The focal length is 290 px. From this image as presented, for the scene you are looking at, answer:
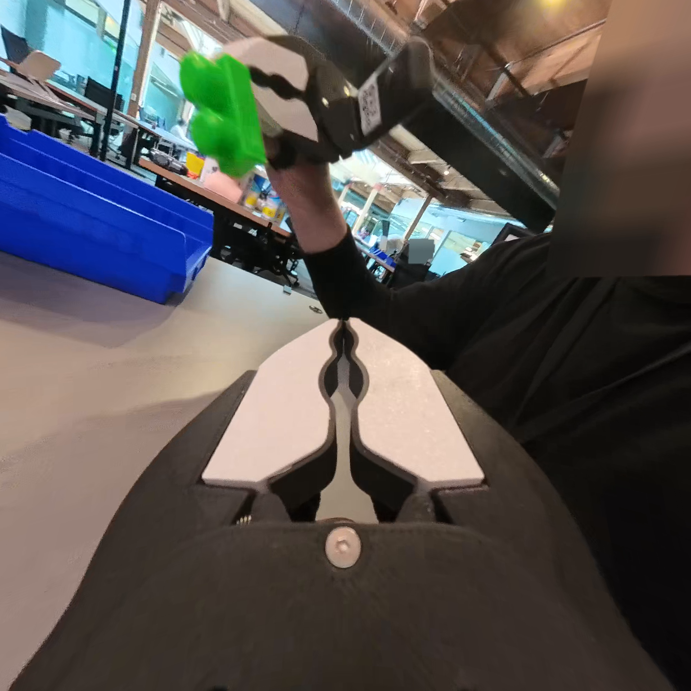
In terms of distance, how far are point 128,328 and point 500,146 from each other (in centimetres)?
477.1

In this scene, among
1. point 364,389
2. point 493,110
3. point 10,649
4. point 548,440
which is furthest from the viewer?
point 493,110

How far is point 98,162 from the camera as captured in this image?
444mm

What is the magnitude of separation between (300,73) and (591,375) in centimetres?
35.4

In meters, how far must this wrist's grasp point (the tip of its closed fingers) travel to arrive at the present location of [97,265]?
0.357

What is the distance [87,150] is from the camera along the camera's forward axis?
3714mm

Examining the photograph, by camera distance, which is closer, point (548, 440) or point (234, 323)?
point (548, 440)

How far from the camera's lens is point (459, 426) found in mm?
75

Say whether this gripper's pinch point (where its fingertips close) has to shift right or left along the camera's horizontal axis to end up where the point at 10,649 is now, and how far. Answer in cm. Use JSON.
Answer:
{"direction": "left", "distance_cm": 13.2}

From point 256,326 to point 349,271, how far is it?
171 millimetres

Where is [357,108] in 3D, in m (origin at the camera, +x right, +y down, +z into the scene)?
(0.012, -0.237, 0.289)

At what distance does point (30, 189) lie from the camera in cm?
28.6

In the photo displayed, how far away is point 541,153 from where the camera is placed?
396.7cm

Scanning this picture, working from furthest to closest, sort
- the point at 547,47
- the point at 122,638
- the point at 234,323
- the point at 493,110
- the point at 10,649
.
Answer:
1. the point at 493,110
2. the point at 547,47
3. the point at 234,323
4. the point at 10,649
5. the point at 122,638

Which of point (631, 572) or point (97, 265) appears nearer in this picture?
point (631, 572)

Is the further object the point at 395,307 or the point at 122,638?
the point at 395,307

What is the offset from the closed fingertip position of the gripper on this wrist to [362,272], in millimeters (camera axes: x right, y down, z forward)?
(25, -97, 284)

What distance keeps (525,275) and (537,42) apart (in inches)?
170.42

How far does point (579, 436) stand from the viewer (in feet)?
0.770

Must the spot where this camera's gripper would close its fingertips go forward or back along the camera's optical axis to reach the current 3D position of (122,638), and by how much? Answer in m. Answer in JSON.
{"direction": "back", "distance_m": 0.103}

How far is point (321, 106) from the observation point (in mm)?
259

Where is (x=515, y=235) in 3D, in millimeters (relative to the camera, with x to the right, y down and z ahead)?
(477, -308, 811)

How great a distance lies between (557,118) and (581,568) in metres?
5.101

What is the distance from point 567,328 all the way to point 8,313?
50.6 centimetres

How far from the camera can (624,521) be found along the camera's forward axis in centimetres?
20.0

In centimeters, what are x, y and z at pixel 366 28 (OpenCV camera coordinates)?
(20.8, -312.0, 285.8)

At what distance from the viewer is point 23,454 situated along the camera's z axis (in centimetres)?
17.0
